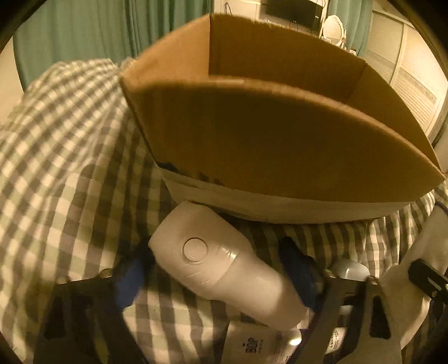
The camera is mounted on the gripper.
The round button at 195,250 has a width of 1 cm.
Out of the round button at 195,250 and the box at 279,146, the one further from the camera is the round button.
